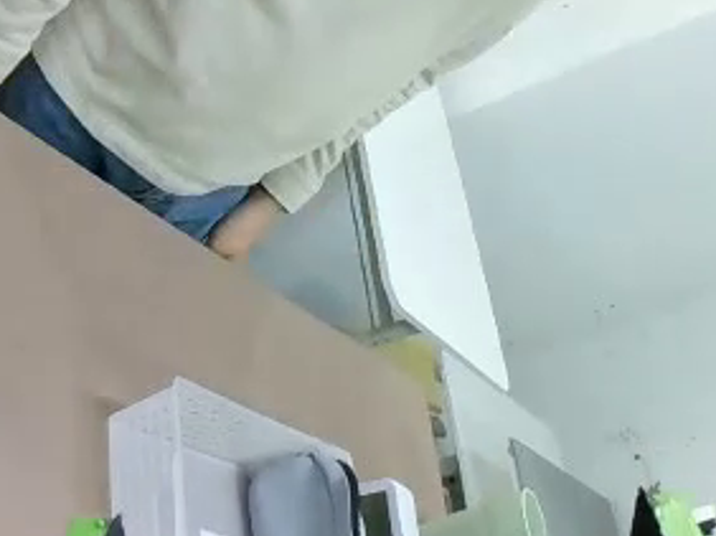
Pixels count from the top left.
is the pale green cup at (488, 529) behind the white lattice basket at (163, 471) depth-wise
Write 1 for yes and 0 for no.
1

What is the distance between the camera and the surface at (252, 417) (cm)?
The surface at (252, 417) sits about 75.3 centimeters away.

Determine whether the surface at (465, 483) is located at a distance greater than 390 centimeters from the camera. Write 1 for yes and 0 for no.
0

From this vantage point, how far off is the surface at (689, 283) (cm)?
376.2 centimeters, roughly.

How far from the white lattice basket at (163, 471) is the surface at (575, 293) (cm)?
334.4 centimeters

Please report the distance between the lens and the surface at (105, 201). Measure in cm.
About 78.5 centimeters from the camera.

